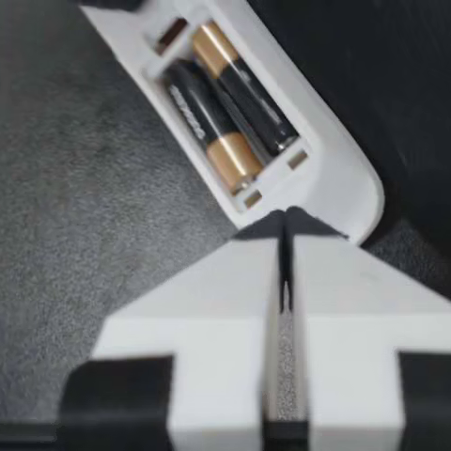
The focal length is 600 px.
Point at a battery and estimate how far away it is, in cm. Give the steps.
Location: (215, 52)
Endpoints: (231, 96), (256, 78)
Size in pixels = √((256 - 231)² + (96 - 78)²) = 31 px
Real size ≈ 1.0 cm
Distance = focal length × real size / size in pixels = 600 × 1.0 / 31 = 19.4 cm
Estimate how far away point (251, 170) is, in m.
0.186
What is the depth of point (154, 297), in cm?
7.6
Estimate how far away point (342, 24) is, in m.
0.198
